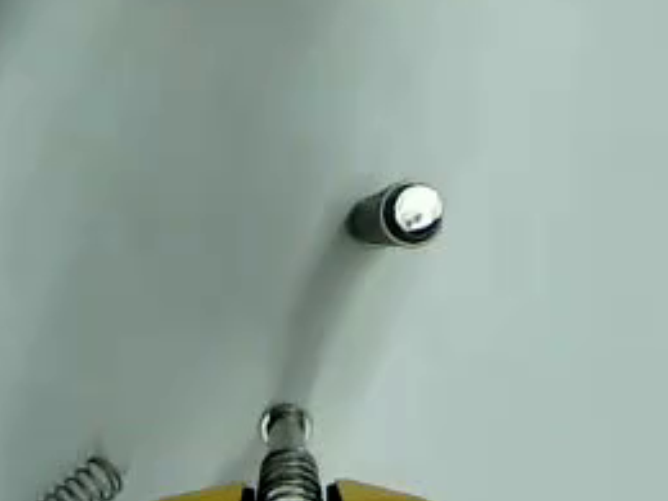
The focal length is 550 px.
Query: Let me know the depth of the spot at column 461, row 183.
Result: I'd say 18.5 centimeters.
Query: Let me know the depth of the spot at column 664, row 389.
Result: I'd say 19.4 centimeters.
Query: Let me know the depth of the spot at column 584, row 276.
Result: I'd say 19.0 centimeters.
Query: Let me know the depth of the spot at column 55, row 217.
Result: I'd say 17.1 centimeters.
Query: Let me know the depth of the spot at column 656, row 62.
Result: I'd say 19.3 centimeters.
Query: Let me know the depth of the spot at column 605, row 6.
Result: I'd say 19.1 centimeters.
